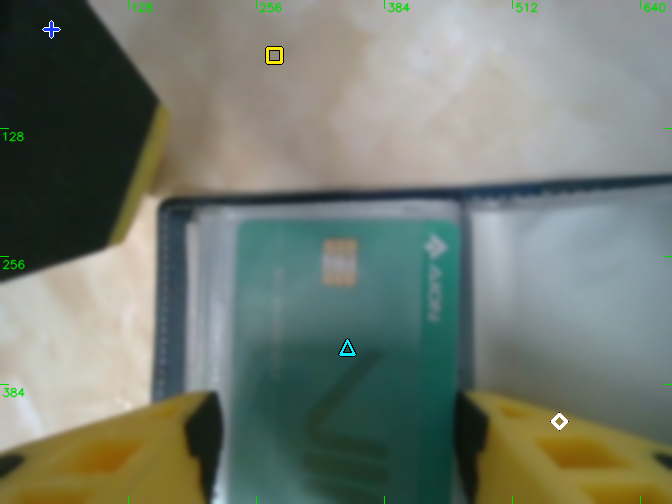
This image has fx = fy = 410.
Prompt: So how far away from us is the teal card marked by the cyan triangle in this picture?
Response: About 9.2 cm.

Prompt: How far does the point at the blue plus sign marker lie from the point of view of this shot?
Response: I'd say 6.6 cm.

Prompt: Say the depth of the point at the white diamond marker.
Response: Depth: 7.4 cm.

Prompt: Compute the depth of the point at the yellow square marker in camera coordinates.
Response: About 11.7 cm from the camera.

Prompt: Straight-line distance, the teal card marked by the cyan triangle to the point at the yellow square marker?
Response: It's about 8.4 cm.

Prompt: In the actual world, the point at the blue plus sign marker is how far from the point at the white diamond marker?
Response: 10.9 cm or so.

